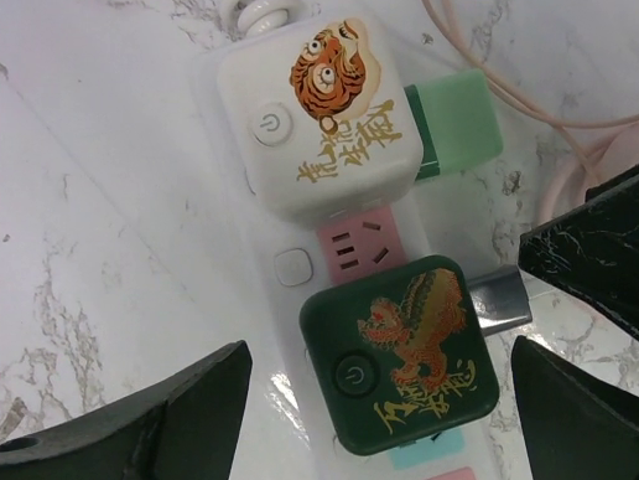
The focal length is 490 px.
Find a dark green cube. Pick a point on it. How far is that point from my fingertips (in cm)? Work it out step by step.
Where the fingertips would meet: at (379, 354), depth ≈ 14.9 cm
Dark green cube: at (398, 352), depth ≈ 15.6 cm
Forward = object depth − fingertip depth = 15.6 − 14.9 = 0.7 cm
Right of the fingertips ≈ 0.6 cm
Down from the fingertips ≈ 0.0 cm
Distance = √(forward² + right² + down²) = √(0.7² + 0.6² + 0.0²) = 0.9 cm
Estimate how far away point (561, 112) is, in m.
0.242
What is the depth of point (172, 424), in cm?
9.7
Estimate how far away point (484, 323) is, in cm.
21.7
